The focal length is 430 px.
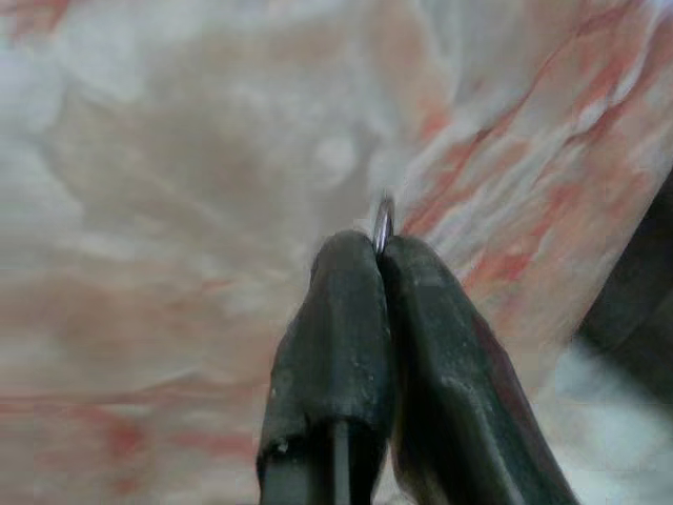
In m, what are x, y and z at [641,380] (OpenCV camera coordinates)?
(0.594, 0.251, 0.795)

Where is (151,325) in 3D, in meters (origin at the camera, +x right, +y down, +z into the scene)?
(-0.097, 0.042, 0.228)

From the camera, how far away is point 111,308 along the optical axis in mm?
211

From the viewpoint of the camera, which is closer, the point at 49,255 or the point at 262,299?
the point at 49,255

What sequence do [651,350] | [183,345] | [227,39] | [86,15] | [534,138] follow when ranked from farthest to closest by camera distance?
[651,350] > [534,138] > [183,345] > [227,39] > [86,15]

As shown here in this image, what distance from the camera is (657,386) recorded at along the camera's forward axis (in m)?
0.784

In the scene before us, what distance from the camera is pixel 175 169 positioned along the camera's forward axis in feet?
0.617

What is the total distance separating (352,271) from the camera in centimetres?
7.2

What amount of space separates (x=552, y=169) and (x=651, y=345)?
60.1 cm

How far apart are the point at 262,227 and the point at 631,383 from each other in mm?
894

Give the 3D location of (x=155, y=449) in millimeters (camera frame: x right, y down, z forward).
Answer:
(-118, 135, 282)

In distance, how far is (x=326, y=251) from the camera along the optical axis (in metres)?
0.083

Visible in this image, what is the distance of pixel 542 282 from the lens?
17.95 inches

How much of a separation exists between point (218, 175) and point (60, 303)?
0.311 ft

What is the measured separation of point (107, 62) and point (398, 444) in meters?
0.162

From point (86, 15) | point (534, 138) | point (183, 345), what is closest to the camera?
point (86, 15)

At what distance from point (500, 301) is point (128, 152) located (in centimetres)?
36.7

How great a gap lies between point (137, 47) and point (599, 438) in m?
1.039

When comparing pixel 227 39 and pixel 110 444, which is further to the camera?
pixel 110 444

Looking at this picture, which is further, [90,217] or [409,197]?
[409,197]

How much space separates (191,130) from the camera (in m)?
0.182

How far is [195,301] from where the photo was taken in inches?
9.19

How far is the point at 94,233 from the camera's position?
186 millimetres
